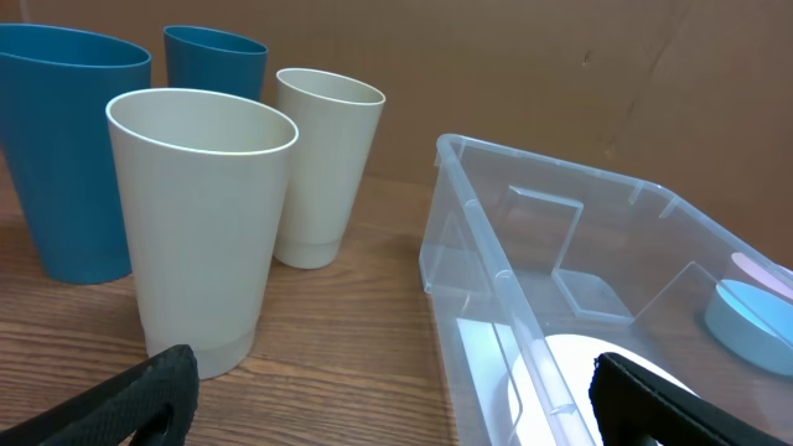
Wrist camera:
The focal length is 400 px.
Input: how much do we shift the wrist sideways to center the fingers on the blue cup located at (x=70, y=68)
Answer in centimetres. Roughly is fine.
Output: My estimate is 18 centimetres to the left.
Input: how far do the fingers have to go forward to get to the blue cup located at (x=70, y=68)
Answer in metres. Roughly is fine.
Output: 0.17 metres along the approach axis.
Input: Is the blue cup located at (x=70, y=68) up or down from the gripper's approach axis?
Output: It's up.
